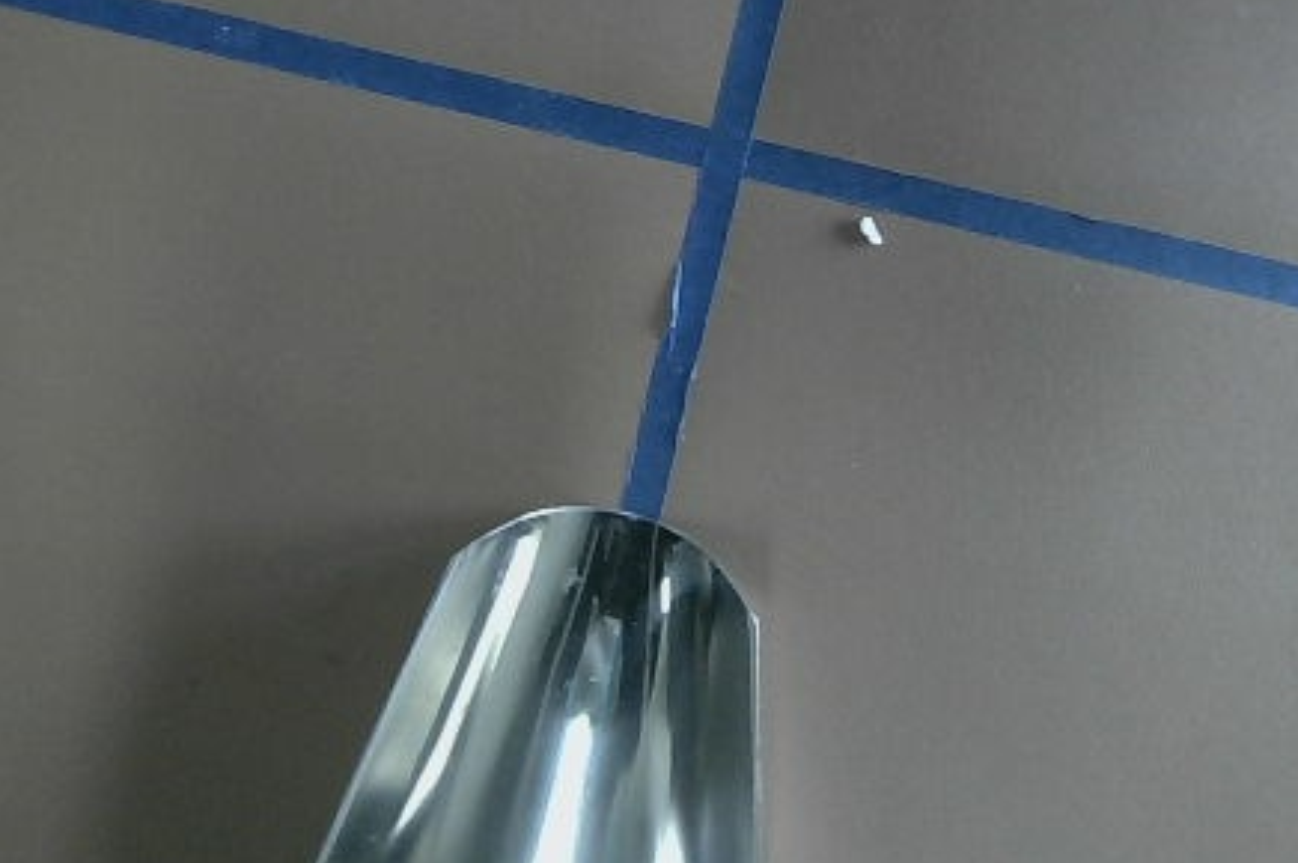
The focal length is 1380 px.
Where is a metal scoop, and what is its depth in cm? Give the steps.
Location: (549, 816)
Endpoints: (367, 751), (754, 751)
Span in pixels = 754 - 367 = 387 px
Actual span ≈ 8.6 cm
Depth = focal length * actual span / span in pixels = 1380 * 8.6 / 387 = 30.7 cm
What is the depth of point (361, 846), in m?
0.294
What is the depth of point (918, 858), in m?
0.325
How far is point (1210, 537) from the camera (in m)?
0.330
